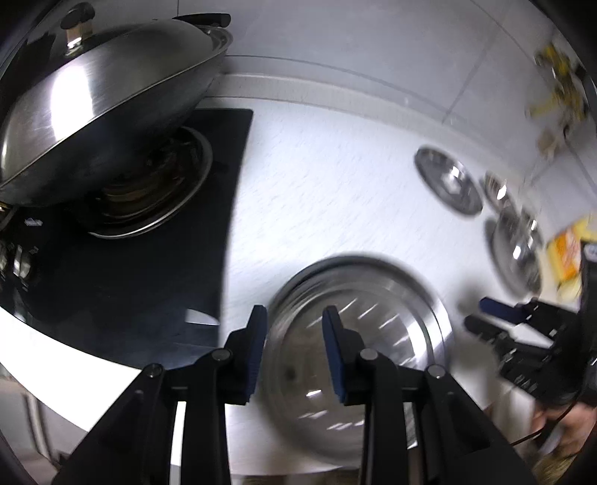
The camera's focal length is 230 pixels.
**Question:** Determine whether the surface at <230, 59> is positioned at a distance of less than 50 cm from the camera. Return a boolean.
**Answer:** true

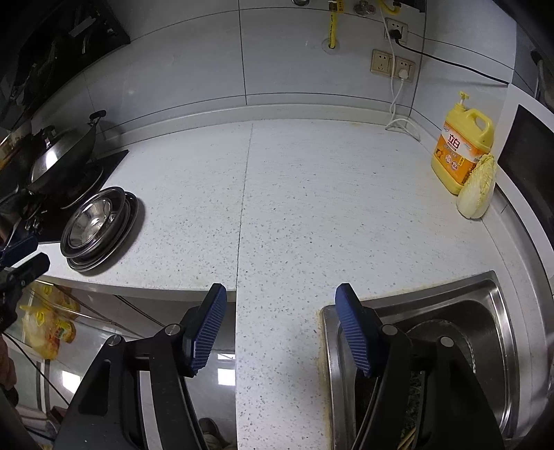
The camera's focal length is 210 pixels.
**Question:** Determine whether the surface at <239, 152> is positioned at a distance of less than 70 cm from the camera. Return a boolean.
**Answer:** true

